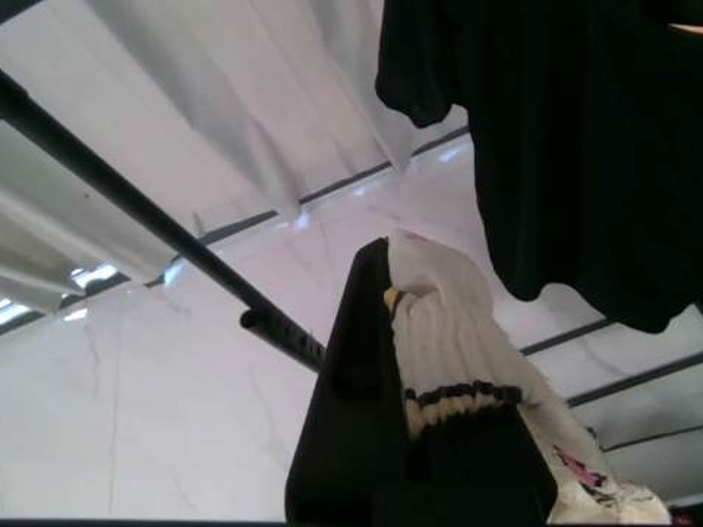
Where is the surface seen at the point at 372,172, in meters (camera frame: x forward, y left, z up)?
(1.559, -0.073, 0.299)

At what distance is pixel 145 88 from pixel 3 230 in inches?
28.37

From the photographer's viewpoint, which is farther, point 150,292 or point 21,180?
point 150,292

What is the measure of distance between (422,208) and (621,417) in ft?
2.50

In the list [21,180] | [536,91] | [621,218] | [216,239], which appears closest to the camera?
[536,91]

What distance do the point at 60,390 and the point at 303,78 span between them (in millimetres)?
1332

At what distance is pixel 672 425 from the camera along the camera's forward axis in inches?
38.65

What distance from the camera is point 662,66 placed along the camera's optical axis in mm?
320

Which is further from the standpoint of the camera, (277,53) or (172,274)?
(172,274)

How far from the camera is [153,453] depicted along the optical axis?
4.537 ft

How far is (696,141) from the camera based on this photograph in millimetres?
354

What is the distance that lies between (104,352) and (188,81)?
994mm

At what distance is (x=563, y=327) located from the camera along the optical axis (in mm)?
1149

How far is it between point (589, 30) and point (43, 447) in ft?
6.07

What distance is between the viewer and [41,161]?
4.202 ft

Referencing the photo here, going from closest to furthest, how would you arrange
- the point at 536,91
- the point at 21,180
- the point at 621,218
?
the point at 536,91, the point at 621,218, the point at 21,180

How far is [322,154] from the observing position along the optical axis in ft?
4.97

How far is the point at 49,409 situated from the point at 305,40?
1.46 meters

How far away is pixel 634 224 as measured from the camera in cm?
47.0

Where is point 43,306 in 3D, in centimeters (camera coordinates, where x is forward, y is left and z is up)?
(171.4, 112.4, -15.9)

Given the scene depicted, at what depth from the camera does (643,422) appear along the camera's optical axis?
1.00 metres

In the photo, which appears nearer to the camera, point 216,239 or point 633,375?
point 633,375

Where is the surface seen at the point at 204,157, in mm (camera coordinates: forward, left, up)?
(1408, 435, 315)
